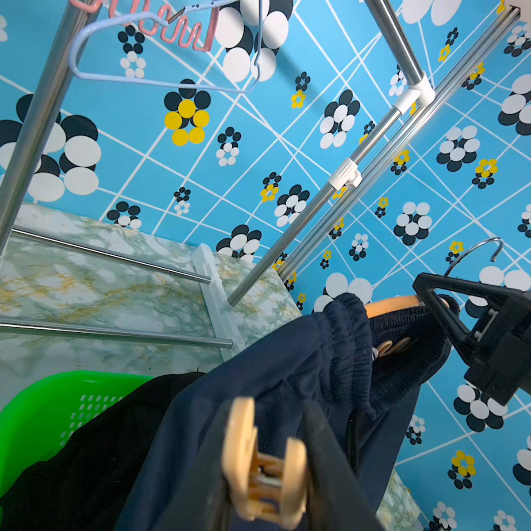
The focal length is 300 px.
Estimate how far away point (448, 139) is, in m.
0.820
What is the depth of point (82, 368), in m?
0.405
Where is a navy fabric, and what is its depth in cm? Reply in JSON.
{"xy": [313, 360], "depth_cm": 23.1}
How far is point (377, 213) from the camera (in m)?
0.911
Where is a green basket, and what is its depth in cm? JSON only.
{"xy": [35, 425], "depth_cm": 27.4}
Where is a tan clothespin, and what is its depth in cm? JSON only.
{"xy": [265, 480], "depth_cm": 6.6}
